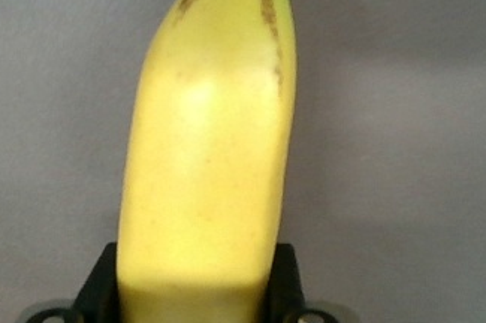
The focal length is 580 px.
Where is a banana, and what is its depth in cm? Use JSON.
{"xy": [201, 213], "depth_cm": 12.6}
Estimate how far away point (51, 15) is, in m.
0.17
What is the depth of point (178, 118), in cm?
12.4
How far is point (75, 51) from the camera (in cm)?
16.7
